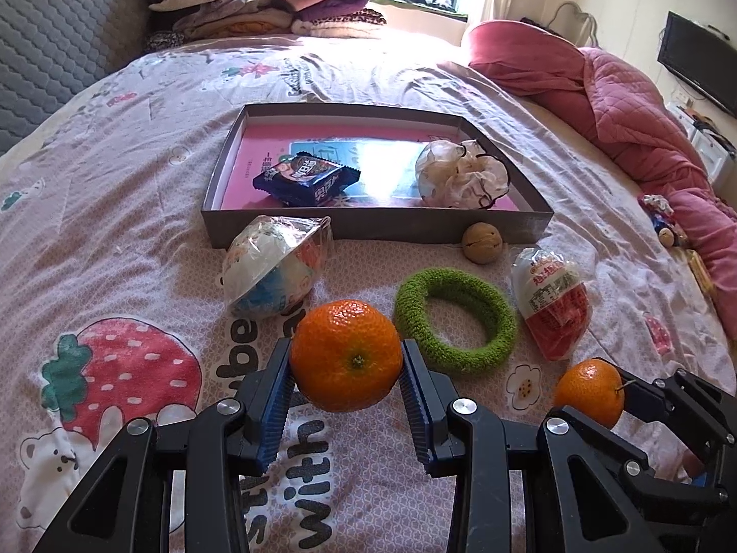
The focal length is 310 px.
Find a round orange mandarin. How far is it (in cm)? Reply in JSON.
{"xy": [346, 355], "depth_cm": 9.4}
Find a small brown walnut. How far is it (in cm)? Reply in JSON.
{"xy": [481, 243], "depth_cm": 22.1}
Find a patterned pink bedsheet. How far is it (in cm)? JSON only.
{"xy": [101, 242], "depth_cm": 20.1}
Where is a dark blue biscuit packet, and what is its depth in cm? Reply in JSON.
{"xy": [307, 179], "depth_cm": 23.5}
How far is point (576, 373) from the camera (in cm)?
10.8
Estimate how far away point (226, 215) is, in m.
0.198
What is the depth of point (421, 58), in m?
0.732
